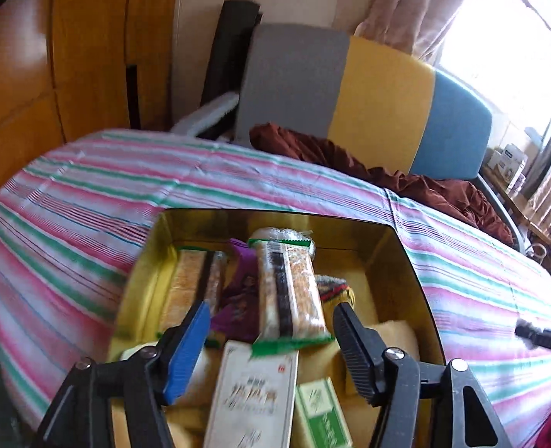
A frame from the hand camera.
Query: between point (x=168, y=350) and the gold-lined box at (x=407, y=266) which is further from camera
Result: the gold-lined box at (x=407, y=266)
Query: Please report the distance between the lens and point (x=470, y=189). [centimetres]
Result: 55.1cm
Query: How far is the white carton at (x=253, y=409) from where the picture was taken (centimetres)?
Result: 11.1cm
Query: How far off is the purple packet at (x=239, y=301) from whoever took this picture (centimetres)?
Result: 18.7cm
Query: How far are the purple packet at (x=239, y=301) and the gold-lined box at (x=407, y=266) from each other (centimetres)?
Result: 17.9cm
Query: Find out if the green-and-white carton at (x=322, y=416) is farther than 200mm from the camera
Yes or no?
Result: no
